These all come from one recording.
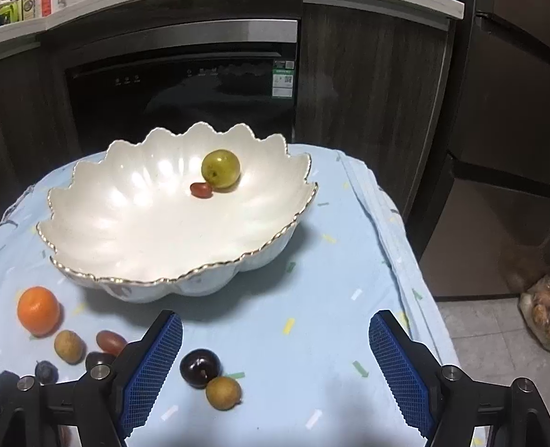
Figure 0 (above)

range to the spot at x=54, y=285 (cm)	23.1
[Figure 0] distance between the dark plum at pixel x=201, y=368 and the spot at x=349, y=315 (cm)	12.4
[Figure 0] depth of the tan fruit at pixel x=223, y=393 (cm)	15.6
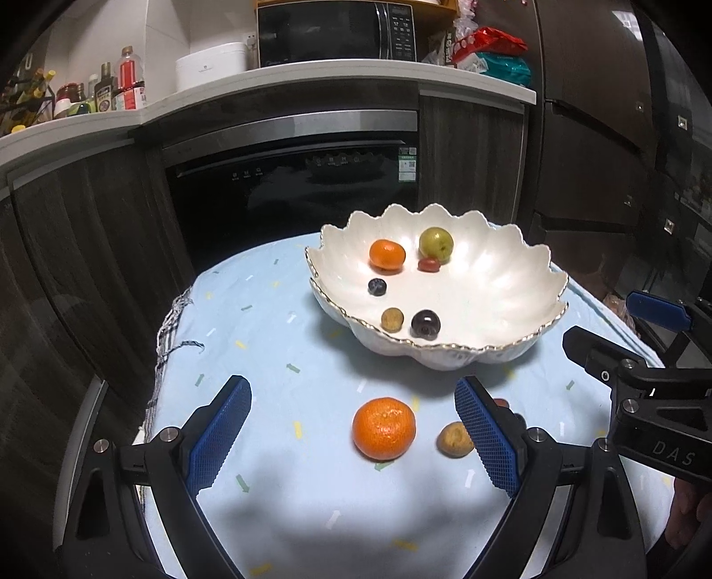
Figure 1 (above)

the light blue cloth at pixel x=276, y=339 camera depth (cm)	27.3
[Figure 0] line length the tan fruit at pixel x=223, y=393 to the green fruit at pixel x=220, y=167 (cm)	25.1
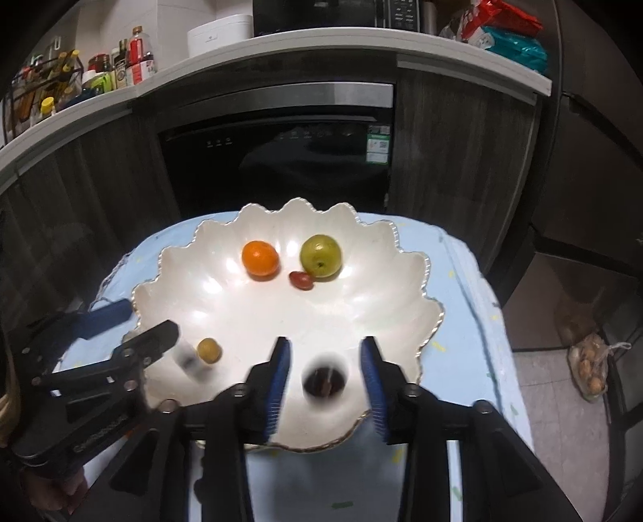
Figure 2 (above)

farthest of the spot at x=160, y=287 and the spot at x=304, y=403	spot at x=160, y=287
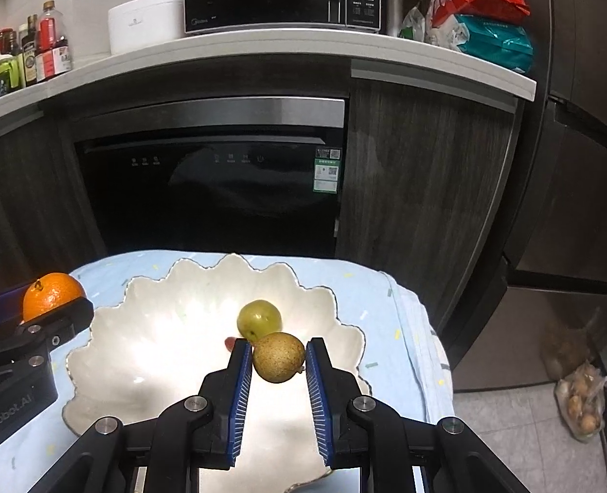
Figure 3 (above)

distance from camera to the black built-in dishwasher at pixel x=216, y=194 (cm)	57.2
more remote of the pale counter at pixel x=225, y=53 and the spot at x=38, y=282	pale counter at pixel x=225, y=53
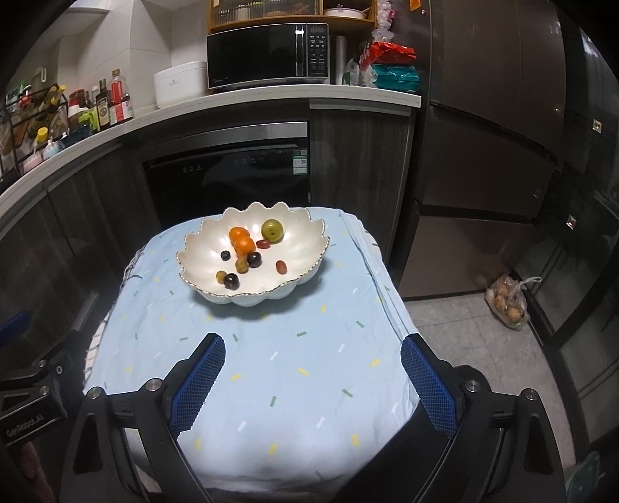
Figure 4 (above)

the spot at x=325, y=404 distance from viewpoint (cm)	26.2
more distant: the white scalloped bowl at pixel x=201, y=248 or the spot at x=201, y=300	white scalloped bowl at pixel x=201, y=248
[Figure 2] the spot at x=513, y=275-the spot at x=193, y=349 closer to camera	spot at x=193, y=349
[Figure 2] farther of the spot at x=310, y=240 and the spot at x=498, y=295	spot at x=498, y=295
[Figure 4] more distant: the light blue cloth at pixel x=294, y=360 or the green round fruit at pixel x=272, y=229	green round fruit
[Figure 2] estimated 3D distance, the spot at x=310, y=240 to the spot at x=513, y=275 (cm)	53.5
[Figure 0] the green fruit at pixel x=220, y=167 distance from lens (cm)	33.5
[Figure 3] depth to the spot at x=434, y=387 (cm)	27.7
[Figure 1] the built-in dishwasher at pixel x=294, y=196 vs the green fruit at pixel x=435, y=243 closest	green fruit
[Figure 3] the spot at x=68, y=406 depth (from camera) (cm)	17.1
